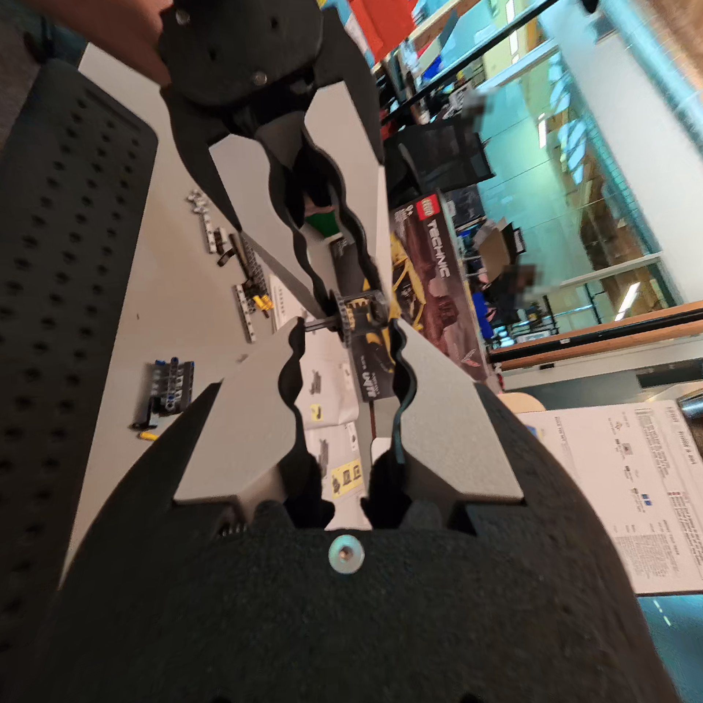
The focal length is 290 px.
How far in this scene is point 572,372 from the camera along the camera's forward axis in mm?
3273

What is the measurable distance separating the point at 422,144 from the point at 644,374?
11.909 feet

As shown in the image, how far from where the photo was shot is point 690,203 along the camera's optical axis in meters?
2.997

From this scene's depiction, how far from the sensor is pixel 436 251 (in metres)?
0.579

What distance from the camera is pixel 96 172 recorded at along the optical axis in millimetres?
293

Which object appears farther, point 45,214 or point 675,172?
point 675,172

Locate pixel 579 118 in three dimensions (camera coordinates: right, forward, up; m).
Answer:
(3.207, 4.143, 3.279)

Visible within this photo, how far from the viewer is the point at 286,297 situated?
52.3 centimetres

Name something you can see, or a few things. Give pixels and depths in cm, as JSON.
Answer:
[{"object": "toothed gear", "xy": [344, 315], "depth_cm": 13.1}, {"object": "perforated black mat", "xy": [68, 235], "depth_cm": 26.2}]

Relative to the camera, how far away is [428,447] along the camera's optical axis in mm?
72

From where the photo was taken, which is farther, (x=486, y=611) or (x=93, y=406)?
(x=93, y=406)

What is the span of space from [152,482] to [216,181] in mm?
131

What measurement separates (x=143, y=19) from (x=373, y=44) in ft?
4.396

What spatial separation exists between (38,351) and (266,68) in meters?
0.259

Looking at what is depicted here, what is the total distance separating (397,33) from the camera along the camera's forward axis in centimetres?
109.3

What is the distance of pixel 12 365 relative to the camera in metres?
0.215

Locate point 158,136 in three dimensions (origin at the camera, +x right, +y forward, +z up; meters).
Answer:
(-0.253, 0.386, 0.282)

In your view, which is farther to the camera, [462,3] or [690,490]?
[462,3]
